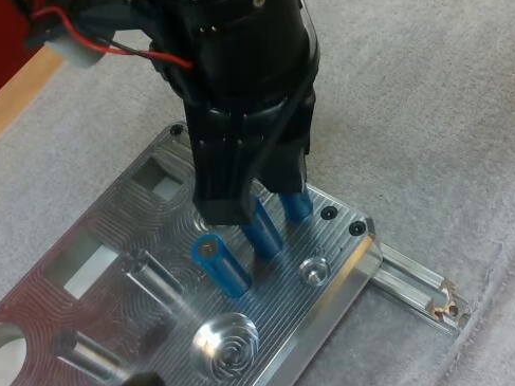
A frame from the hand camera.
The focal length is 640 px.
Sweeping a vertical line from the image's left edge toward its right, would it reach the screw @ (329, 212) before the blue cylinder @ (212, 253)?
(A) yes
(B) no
B
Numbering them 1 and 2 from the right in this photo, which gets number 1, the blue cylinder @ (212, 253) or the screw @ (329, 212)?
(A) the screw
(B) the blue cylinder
A
